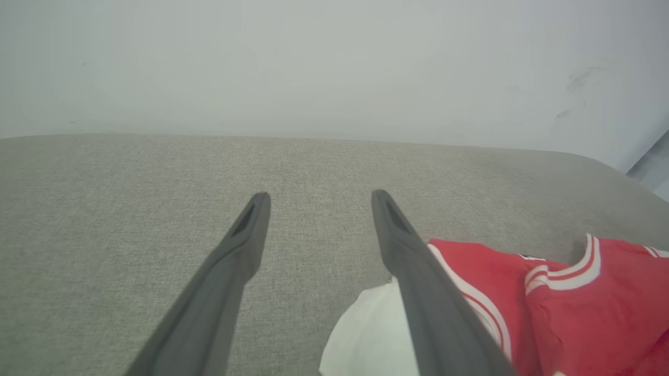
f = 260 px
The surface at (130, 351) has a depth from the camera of 14 cm.
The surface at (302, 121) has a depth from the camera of 54 cm.
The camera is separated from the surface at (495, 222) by 27 cm.
